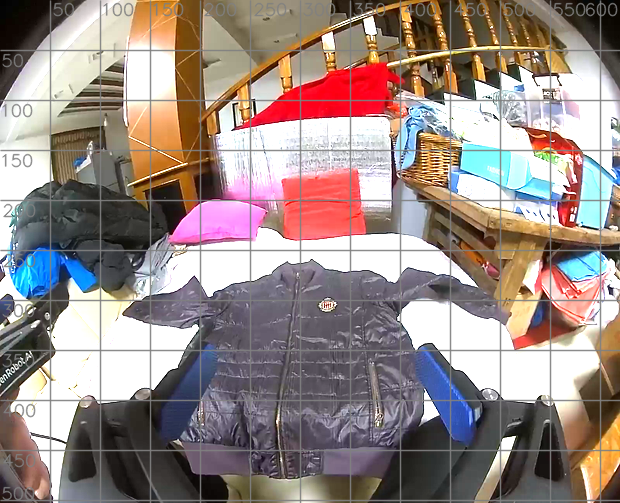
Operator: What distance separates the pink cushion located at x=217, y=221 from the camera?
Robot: 36.2in
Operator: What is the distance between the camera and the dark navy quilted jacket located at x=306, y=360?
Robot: 18.4in
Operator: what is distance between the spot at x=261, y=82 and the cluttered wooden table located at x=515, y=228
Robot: 184.7in
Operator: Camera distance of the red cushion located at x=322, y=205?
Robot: 45.8in
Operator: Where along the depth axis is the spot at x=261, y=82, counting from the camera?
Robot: 129.9in
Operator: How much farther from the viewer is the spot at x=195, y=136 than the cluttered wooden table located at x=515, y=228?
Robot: 22.8in
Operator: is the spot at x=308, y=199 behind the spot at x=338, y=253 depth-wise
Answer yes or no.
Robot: yes
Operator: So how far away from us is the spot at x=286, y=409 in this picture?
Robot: 14.4in
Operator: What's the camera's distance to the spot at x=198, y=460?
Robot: 12.7in
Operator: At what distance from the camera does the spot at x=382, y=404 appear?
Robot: 14.4in
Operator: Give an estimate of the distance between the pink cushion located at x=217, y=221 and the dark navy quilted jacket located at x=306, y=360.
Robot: 28.1in
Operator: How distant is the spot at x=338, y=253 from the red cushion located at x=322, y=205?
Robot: 14.0in
